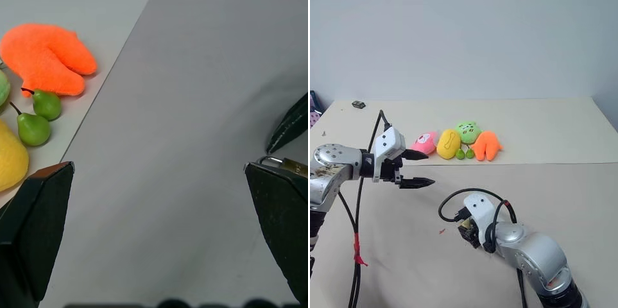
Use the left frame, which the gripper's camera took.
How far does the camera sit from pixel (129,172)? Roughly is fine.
Looking through the camera, pixel (129,172) is about 21 cm away.
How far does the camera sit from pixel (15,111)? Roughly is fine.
Looking through the camera, pixel (15,111) is about 25 cm away.
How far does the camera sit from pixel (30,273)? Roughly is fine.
Looking through the camera, pixel (30,273) is about 6 cm away.
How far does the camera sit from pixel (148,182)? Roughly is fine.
Looking through the camera, pixel (148,182) is about 20 cm away.
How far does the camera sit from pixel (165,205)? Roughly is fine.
Looking through the camera, pixel (165,205) is about 19 cm away.
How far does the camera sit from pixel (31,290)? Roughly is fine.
Looking through the camera, pixel (31,290) is about 6 cm away.
